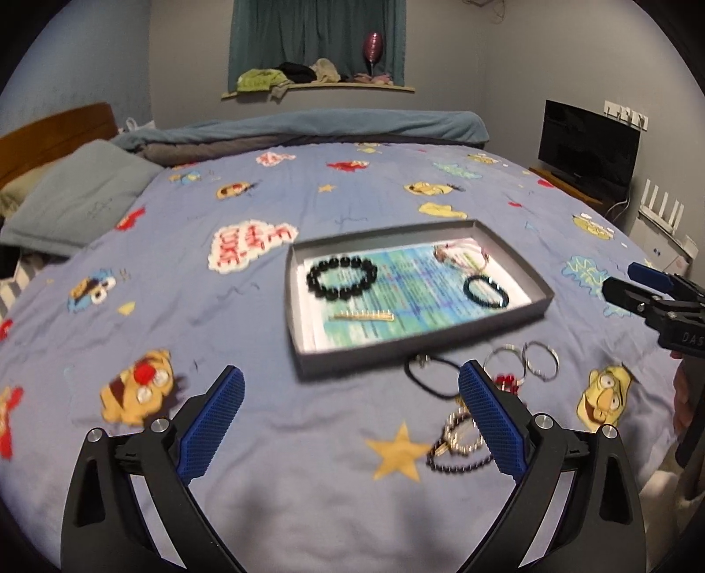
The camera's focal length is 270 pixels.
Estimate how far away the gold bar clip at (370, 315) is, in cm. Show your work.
True size ~ 6.6 cm
Opposite edges: (333, 314), (394, 316)
Size in pixels = sqrt((394 - 333)**2 + (316 - 314)**2) = 61 px
Distance from the camera = focal length * true size / size in pixels = 270 * 6.6 / 61 = 29.2 cm
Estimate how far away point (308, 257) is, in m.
0.369
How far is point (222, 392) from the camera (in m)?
0.086
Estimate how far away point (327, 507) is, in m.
0.145
